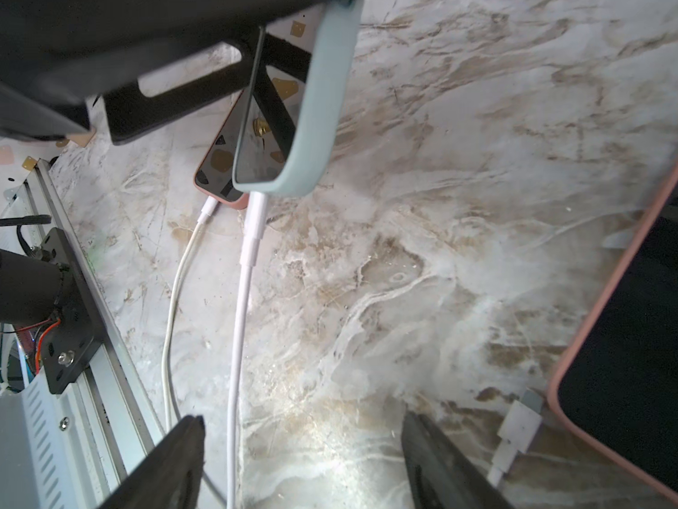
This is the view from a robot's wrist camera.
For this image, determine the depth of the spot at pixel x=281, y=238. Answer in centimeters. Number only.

21.4

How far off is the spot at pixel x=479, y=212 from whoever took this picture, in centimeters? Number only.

17.3

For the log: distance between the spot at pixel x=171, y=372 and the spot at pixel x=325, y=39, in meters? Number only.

0.230

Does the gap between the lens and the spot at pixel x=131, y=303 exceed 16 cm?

Yep.

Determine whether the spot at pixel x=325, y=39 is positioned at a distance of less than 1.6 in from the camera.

Nope.

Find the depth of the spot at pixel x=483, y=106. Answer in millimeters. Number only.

191

